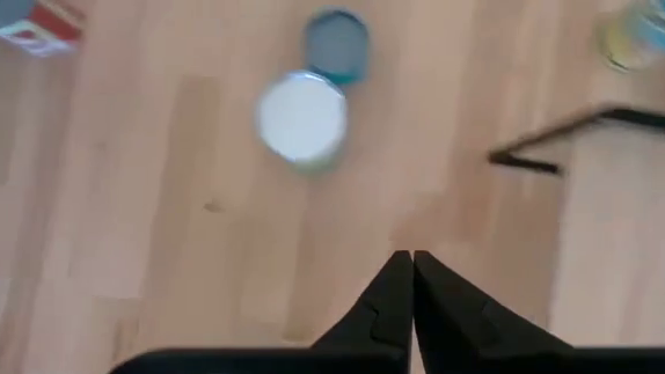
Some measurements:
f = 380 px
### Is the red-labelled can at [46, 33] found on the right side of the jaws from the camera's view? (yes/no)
No

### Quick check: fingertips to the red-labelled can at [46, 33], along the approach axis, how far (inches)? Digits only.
10.6

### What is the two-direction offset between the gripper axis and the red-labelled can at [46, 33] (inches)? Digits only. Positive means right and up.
[-11.8, 3.3]

